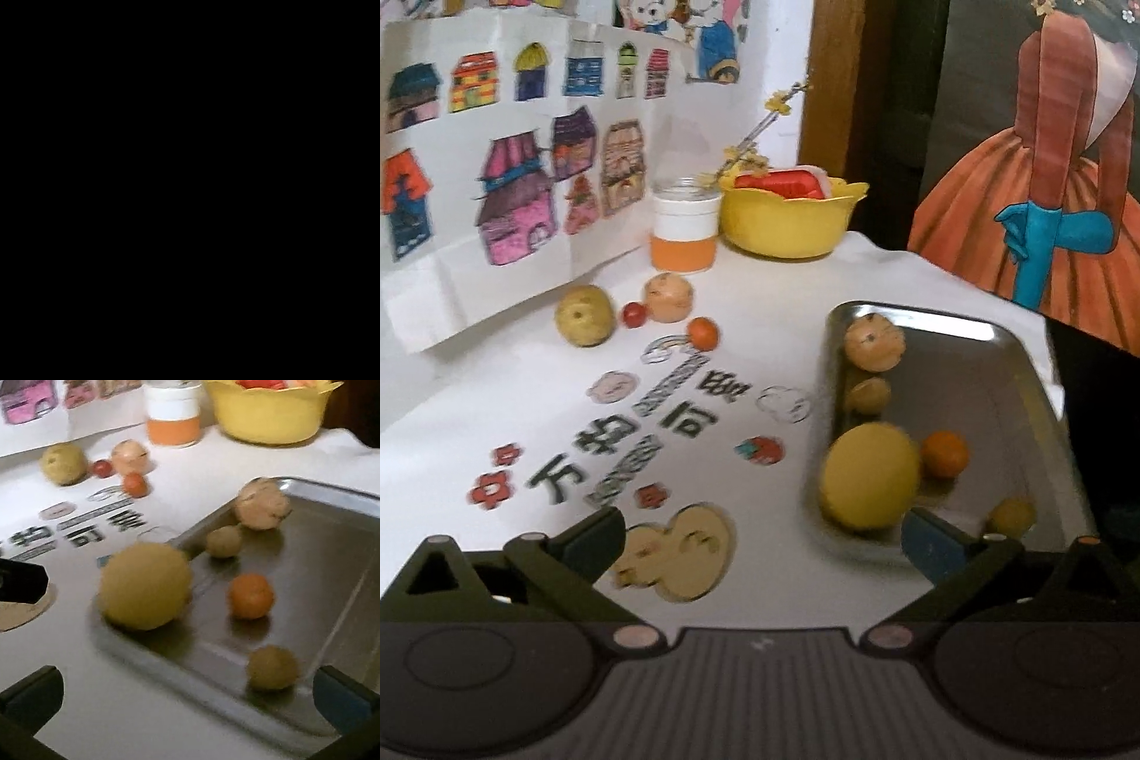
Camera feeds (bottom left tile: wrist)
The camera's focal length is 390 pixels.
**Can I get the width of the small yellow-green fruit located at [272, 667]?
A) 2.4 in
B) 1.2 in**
B) 1.2 in

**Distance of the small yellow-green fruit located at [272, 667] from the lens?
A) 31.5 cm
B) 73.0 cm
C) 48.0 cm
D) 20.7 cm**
D) 20.7 cm

